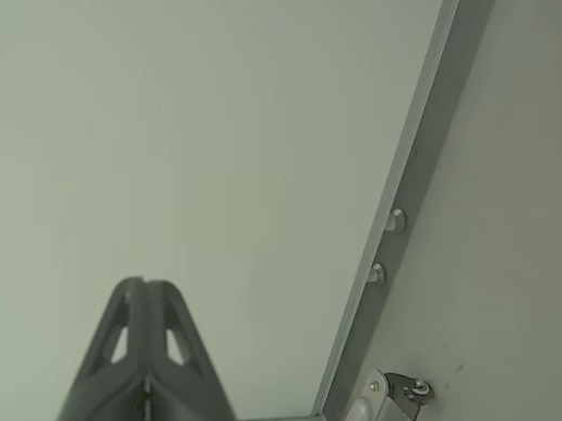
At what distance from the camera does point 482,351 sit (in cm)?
73.2

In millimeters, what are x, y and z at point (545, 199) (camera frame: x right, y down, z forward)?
(268, -10, 655)

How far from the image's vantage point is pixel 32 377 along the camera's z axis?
29.92 inches

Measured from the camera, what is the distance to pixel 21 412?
78.7 centimetres

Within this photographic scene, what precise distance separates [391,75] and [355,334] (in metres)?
0.48

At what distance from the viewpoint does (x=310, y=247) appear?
0.81 m

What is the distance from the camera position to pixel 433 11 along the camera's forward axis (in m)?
0.69

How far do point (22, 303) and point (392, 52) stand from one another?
0.58 meters

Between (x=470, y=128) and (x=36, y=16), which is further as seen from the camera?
(x=470, y=128)

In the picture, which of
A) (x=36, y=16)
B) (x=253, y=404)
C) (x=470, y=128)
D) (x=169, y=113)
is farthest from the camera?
(x=253, y=404)

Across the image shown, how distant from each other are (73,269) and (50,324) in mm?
104

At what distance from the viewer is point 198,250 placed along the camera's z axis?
0.75 meters

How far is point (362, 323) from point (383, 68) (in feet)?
1.51

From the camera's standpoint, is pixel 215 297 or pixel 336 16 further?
pixel 215 297

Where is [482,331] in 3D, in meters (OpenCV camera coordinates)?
(0.239, 0.150, 0.733)

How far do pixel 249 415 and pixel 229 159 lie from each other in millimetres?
497

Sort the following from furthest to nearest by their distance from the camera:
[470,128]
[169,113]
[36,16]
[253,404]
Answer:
[253,404], [470,128], [169,113], [36,16]

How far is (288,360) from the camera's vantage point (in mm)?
910

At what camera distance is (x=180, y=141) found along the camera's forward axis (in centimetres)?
66.4

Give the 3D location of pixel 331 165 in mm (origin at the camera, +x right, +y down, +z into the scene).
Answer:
(61, -58, 749)

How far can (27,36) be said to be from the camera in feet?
1.80

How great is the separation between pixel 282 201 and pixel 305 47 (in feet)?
0.66

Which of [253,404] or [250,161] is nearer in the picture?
[250,161]
